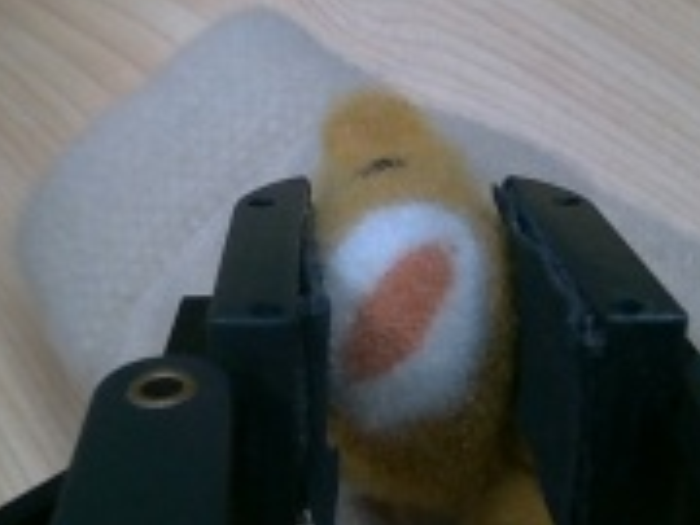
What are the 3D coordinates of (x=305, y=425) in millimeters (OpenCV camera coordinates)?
(-4, 15, 81)

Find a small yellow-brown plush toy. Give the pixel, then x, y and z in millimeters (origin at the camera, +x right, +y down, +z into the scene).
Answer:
(406, 305), at (6, 4, 92)

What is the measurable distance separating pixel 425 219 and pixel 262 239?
0.73 inches

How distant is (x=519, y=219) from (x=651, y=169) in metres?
0.116

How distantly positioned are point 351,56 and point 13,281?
99mm

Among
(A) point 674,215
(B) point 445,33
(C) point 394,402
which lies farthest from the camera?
(B) point 445,33

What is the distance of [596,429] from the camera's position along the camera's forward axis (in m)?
0.076

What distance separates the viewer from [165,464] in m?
0.061

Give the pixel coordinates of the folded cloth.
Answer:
[153, 188]

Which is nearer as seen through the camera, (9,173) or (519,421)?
(519,421)

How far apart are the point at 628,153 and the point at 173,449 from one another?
0.538ft

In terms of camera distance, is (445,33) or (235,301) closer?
(235,301)

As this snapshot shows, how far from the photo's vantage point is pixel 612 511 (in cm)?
7.9

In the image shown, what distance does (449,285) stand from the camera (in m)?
0.093

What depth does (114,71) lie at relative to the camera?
0.215 m

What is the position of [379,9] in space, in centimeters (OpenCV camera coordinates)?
(0.8, -6.8, 22.1)

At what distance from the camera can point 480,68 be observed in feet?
0.696

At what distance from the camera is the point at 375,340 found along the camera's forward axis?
0.092 metres

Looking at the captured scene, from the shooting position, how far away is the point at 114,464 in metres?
0.061
